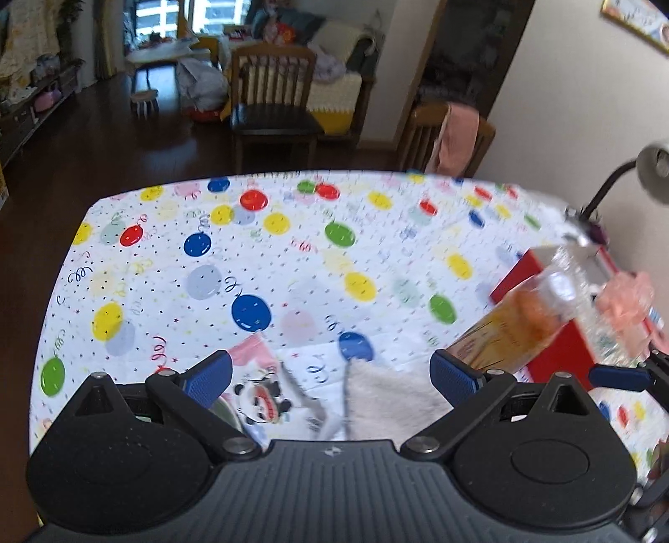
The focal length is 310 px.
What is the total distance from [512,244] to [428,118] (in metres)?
0.633

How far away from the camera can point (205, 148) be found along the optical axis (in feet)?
5.994

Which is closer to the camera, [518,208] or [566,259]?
[566,259]

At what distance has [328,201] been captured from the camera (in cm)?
49.8

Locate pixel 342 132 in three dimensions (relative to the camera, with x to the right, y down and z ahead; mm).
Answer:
(70, -932, 1854)

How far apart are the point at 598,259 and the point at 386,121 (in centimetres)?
193.2

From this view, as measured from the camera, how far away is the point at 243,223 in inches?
17.01

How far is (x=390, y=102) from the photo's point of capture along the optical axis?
75.08 inches

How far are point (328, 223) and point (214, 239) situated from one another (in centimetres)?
17.0

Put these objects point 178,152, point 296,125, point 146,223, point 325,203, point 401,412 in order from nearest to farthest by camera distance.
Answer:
point 401,412 < point 146,223 < point 325,203 < point 296,125 < point 178,152

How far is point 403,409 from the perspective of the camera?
28.5cm

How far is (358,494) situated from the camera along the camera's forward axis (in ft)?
0.153

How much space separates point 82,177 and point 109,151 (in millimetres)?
341

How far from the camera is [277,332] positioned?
0.336 meters

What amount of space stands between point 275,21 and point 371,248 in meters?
3.675

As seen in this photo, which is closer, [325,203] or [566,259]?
[566,259]

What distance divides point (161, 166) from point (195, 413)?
2015 millimetres

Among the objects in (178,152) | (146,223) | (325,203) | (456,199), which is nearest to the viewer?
(146,223)

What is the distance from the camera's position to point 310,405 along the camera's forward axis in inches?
10.64

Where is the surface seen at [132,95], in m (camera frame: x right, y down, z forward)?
(-1.772, -1.633, 2.017)

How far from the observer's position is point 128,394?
3.02 inches

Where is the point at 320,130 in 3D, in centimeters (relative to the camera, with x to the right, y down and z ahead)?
(-5.3, -69.7, 136.0)

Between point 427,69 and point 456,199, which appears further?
point 427,69
